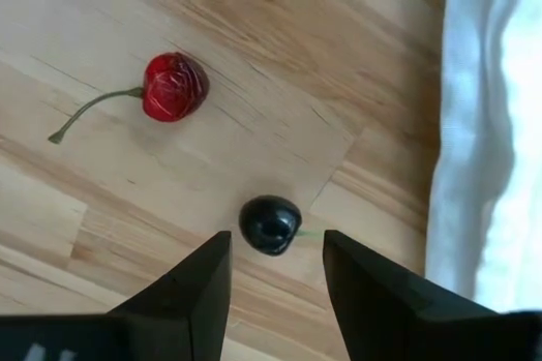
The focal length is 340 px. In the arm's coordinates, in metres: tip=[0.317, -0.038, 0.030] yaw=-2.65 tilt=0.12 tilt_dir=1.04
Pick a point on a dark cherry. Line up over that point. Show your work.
Dark cherry: at (270, 216)
Where the gripper would land: (284, 212)
Gap right in the image: about -0.005 m
Gap up in the image: about -0.001 m
Image right, in the arm's axes = (cos(yaw), sin(yaw)) = (cos(-2.65), sin(-2.65)) = (-0.882, -0.472)
Image up, in the arm's axes = (-sin(yaw), cos(yaw)) = (0.472, -0.882)
Move = gap right * image right + gap up * image up = -0.005 * (-0.882, -0.472) + (-0.001) * (0.472, -0.882) = (0.004, 0.003) m
New position = tip + move = (0.317, -0.038) + (0.004, 0.003) = (0.321, -0.035) m
Distance to move = sqrt(0.004^2 + 0.003^2) = 0.005 m
Lined up before the move (within 0.02 m)? 0.005 < 0.02, so yes
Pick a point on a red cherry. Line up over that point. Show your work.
Red cherry: at (174, 91)
Where the gripper would land: (284, 212)
Gap right in the image: about -0.039 m
Gap up in the image: about 0.044 m
Image right, in the arm's axes = (cos(yaw), sin(yaw)) = (cos(-2.65), sin(-2.65)) = (-0.882, -0.472)
Image up, in the arm's axes = (-sin(yaw), cos(yaw)) = (0.472, -0.882)
Move = gap right * image right + gap up * image up = -0.039 * (-0.882, -0.472) + 0.044 * (0.472, -0.882) = (0.055, -0.020) m
New position = tip + move = (0.317, -0.038) + (0.055, -0.020) = (0.372, -0.058) m
Distance to move = sqrt(0.055^2 + (-0.020)^2) = 0.059 m
Lined up before the move (within 0.02 m)? 0.059 >= 0.02, so no
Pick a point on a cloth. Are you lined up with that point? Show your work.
Cloth: at (500, 253)
Where the gripper would land: (284, 212)
Gap right in the image: about 0.087 m
Gap up in the image: about -0.016 m
Image right, in the arm's axes = (cos(yaw), sin(yaw)) = (cos(-2.65), sin(-2.65)) = (-0.882, -0.472)
Image up, in the arm's axes = (-sin(yaw), cos(yaw)) = (0.472, -0.882)
Move = gap right * image right + gap up * image up = 0.087 * (-0.882, -0.472) + (-0.016) * (0.472, -0.882) = (-0.084, -0.027) m
New position = tip + move = (0.317, -0.038) + (-0.084, -0.027) = (0.233, -0.065) m
Distance to move = sqrt((-0.084)^2 + (-0.027)^2) = 0.088 m
Lined up (within 0.02 m)? 0.088 >= 0.02, so no
